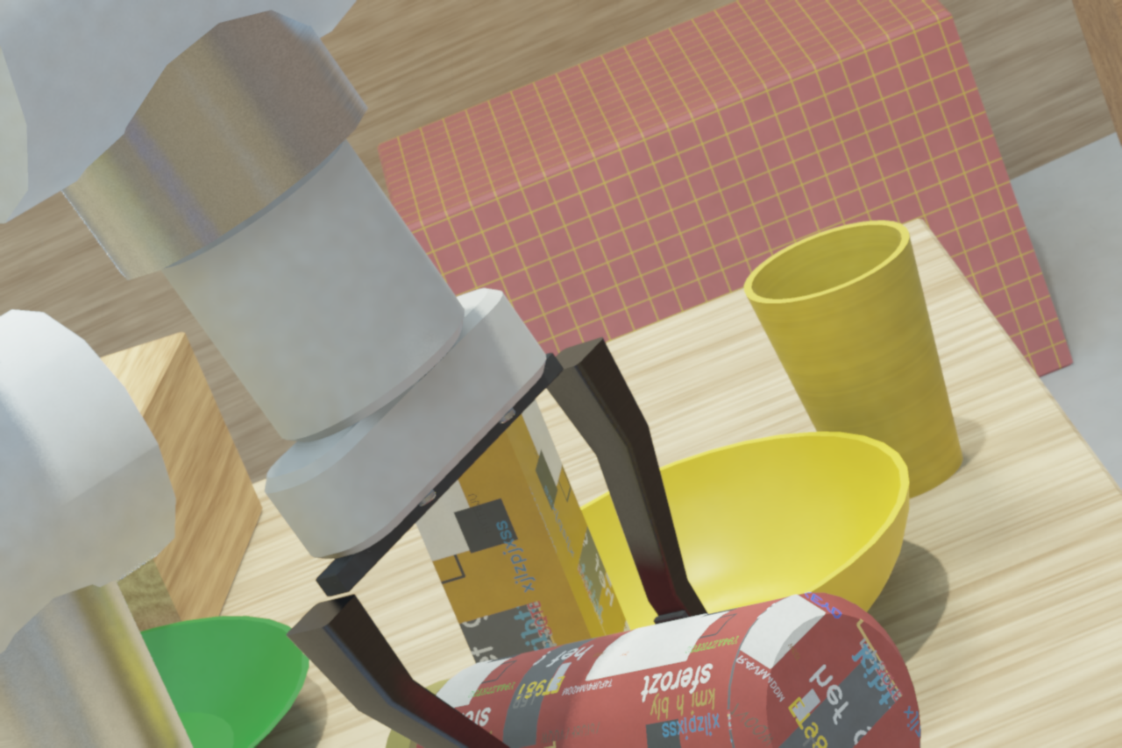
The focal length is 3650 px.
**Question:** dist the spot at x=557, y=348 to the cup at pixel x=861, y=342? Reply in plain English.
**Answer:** Close to 2.37 m.

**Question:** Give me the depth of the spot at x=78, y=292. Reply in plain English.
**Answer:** Looks like 4.14 m.

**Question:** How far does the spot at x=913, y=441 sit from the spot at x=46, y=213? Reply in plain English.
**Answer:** Straight line: 2.81 m.

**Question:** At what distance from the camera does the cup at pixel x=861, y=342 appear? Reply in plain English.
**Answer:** 1.37 m or so.

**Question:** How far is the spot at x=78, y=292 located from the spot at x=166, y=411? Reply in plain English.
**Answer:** Around 2.61 m, point to point.

